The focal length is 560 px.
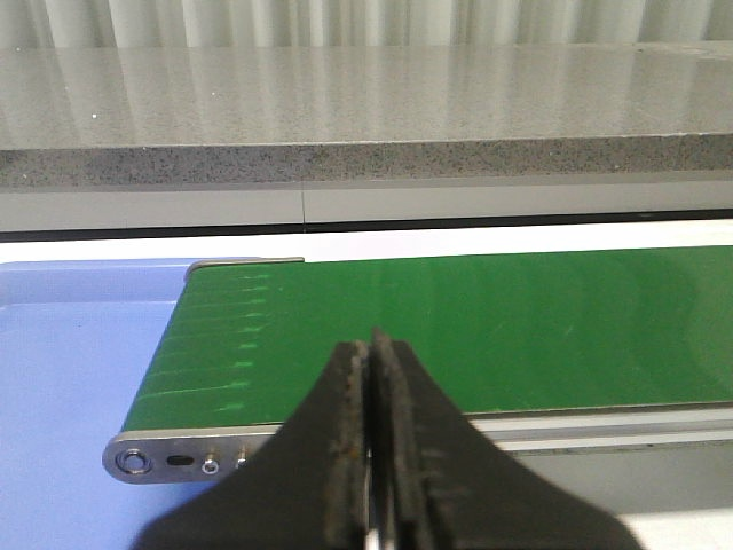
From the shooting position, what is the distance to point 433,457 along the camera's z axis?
7.1 centimetres

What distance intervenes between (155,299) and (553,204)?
1.334 feet

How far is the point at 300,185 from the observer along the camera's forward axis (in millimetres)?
570

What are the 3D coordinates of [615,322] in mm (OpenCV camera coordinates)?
(142, 42, 323)

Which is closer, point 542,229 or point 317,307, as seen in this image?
point 317,307

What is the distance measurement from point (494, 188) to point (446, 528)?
550 millimetres

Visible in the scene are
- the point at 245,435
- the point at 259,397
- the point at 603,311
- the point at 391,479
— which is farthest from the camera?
the point at 603,311

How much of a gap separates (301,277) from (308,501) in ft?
1.034

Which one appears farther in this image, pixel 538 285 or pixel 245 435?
pixel 538 285

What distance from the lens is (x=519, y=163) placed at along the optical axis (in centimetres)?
56.4

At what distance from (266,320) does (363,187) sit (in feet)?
0.886

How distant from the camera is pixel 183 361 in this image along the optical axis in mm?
302

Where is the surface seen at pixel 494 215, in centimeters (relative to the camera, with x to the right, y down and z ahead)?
(13.6, -3.6, 60.3)

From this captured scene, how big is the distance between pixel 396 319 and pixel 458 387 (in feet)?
0.217

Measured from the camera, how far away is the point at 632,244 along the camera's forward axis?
1.743ft

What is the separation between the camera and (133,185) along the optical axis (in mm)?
556

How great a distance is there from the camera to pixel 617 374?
0.284 metres

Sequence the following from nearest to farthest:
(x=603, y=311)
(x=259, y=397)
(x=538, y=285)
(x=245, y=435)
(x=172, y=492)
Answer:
1. (x=245, y=435)
2. (x=259, y=397)
3. (x=172, y=492)
4. (x=603, y=311)
5. (x=538, y=285)

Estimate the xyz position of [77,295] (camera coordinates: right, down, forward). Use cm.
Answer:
(-24.0, 3.8, 46.8)

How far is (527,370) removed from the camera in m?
0.288

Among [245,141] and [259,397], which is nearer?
[259,397]

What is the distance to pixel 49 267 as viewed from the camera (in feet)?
1.530

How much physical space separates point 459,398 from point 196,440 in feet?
0.406
